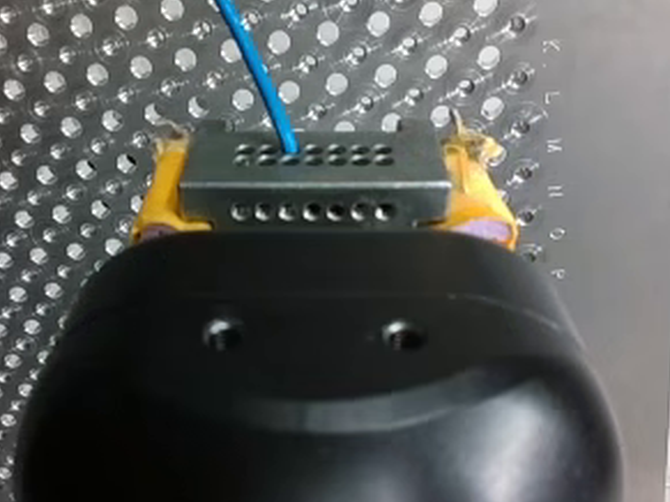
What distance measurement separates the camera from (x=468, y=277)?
0.089 meters

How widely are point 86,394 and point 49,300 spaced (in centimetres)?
29.8

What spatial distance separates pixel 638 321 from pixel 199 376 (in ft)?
0.964

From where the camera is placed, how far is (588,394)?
0.271ft

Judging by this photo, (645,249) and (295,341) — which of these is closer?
(295,341)

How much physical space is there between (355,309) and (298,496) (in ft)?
0.077

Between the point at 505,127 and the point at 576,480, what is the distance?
0.747ft

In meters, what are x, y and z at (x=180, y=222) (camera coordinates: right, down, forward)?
(-0.027, -0.005, 0.121)

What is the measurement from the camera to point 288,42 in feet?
0.913

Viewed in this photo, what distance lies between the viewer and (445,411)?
7.3cm

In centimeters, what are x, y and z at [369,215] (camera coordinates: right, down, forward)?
(0.6, -0.6, 12.3)

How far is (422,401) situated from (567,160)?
0.242 metres

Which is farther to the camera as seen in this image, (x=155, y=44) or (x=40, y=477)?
(x=155, y=44)

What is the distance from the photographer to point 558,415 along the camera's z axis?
0.077 metres

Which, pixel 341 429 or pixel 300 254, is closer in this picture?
pixel 341 429

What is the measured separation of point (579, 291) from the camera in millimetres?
320

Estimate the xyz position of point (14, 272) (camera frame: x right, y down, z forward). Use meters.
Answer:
(-0.163, 0.011, 0.342)

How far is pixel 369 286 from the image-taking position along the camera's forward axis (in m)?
0.087

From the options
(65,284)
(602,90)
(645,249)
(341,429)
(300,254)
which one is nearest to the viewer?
(341,429)

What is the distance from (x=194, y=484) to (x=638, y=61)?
25.8cm

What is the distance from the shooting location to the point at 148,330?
0.264ft

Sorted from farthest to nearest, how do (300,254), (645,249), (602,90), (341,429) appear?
(645,249)
(602,90)
(300,254)
(341,429)

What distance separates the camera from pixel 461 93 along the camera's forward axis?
0.930 ft
